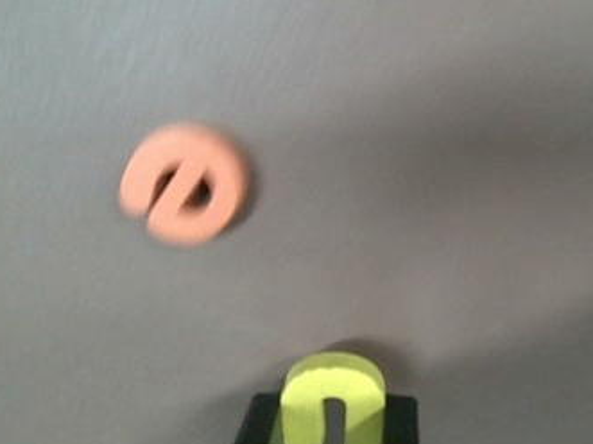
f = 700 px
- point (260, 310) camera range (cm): 16.9
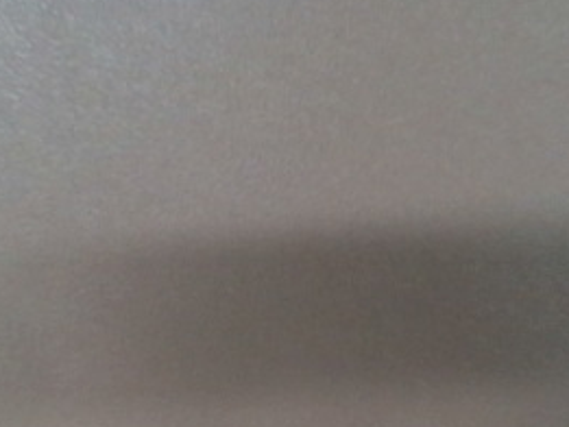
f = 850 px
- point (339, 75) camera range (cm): 15.5
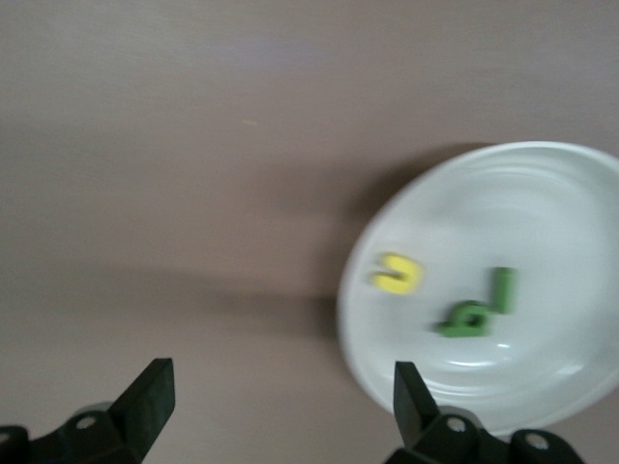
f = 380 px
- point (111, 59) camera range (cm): 19.9
